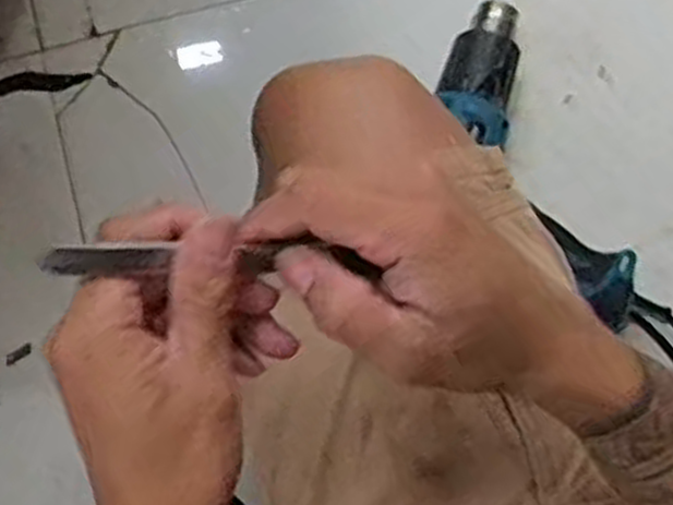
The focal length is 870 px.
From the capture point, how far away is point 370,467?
0.445 metres

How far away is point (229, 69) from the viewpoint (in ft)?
2.538

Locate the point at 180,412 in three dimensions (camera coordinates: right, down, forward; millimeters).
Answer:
(-49, 50, 273)

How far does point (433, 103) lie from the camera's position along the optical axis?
1.615 feet

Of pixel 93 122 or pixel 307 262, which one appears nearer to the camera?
pixel 307 262

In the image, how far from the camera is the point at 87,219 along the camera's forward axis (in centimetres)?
74.1

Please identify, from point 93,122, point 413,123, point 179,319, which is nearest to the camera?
point 179,319

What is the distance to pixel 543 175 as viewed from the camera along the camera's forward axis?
2.584ft

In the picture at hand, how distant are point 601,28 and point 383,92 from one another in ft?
1.335

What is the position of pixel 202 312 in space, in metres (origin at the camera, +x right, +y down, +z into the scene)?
(-0.043, 0.019, 0.279)

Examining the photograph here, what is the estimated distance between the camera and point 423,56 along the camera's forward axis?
0.795 m

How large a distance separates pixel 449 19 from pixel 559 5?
0.328 feet

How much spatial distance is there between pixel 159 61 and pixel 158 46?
0.047 ft

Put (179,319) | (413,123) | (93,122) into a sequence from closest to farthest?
(179,319) < (413,123) < (93,122)

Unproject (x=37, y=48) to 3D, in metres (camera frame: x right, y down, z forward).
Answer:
(-0.270, -0.185, 0.757)

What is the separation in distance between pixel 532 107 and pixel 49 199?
1.419ft

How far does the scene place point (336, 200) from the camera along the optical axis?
0.961 feet

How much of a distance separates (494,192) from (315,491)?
181 mm

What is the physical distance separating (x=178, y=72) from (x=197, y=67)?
1.8cm

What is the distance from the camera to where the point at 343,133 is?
0.460 m

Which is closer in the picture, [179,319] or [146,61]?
[179,319]

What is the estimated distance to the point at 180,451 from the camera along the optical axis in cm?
27.2

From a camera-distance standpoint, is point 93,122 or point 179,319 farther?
point 93,122
